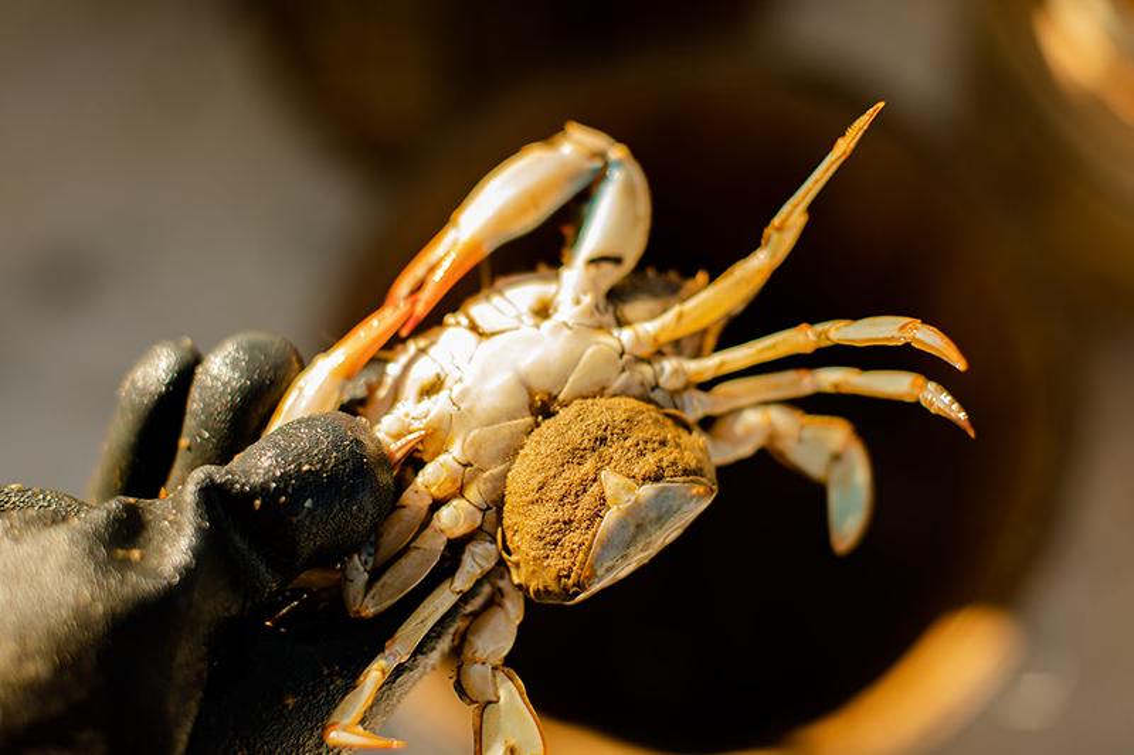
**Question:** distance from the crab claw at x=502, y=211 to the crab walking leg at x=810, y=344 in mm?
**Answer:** 77 mm.

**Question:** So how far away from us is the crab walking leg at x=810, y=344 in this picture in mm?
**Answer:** 338 mm.

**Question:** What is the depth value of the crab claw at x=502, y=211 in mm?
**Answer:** 355 mm.

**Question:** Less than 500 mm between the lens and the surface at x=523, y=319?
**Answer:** Yes.

